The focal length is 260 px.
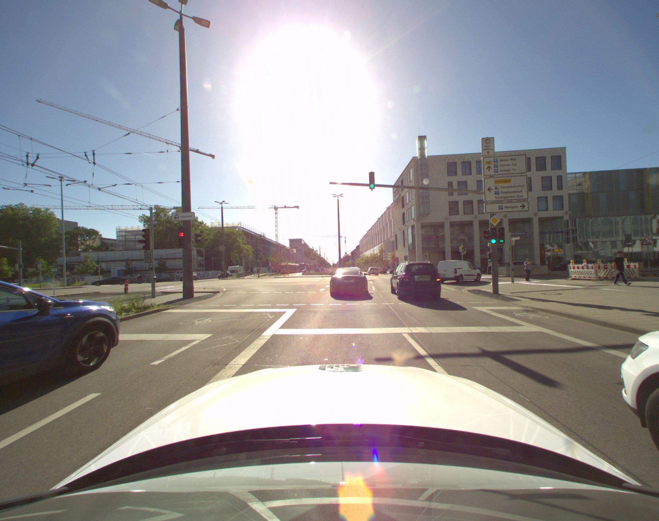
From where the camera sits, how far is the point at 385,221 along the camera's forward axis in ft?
252

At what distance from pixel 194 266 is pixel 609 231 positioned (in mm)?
95356

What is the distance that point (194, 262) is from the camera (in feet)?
253

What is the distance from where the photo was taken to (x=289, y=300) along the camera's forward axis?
39.3 ft

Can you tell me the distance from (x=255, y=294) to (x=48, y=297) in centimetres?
1106

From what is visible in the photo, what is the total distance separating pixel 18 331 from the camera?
3.14m

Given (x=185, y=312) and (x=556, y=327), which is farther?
(x=185, y=312)

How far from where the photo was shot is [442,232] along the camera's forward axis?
163ft

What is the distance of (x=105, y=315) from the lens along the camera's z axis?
14.2 ft

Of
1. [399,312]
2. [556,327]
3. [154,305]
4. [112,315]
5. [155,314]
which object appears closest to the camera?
[112,315]

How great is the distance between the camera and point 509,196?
12559 mm

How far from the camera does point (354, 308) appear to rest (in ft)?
30.4

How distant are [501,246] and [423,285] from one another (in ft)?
157

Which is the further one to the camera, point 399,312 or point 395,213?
point 395,213

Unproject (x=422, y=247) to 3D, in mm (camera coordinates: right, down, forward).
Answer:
(18040, -2345, 49934)

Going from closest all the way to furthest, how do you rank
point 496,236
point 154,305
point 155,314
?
point 155,314
point 154,305
point 496,236

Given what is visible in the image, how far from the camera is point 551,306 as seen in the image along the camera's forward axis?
8.37 m

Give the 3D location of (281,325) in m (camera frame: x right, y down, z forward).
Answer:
(-1.27, 1.70, 6.96)

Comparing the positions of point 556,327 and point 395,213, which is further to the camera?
point 395,213

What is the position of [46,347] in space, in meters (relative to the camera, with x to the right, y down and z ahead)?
(-3.60, 1.10, 3.42)

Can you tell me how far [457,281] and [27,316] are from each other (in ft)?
69.5

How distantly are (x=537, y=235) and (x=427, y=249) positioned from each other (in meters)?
18.2

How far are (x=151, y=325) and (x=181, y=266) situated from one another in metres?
73.4
